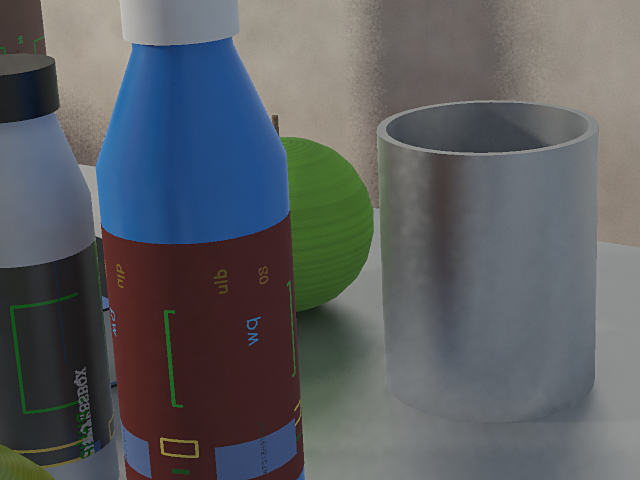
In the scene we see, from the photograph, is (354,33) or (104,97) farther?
(104,97)

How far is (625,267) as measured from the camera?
58.9 centimetres

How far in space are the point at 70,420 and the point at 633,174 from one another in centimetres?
43.6

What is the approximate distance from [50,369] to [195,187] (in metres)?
0.08

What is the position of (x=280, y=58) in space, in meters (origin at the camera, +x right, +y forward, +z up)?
(-0.024, 0.870, 0.110)

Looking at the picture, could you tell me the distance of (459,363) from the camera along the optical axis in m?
0.46

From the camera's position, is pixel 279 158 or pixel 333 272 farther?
pixel 333 272

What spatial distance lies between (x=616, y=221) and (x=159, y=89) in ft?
1.53

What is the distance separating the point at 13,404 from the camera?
40.5 centimetres

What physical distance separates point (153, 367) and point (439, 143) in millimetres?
164

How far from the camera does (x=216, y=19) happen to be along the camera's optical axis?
356 mm

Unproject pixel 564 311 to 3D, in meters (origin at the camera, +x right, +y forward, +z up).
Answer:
(0.078, 0.455, -0.023)

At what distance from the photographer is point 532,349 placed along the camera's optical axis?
0.45 m

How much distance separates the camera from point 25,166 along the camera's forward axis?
15.31 inches

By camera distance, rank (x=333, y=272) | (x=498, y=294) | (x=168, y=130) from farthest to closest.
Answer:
(x=333, y=272), (x=498, y=294), (x=168, y=130)

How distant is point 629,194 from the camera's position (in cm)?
76.9

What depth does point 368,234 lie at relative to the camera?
54.5 centimetres
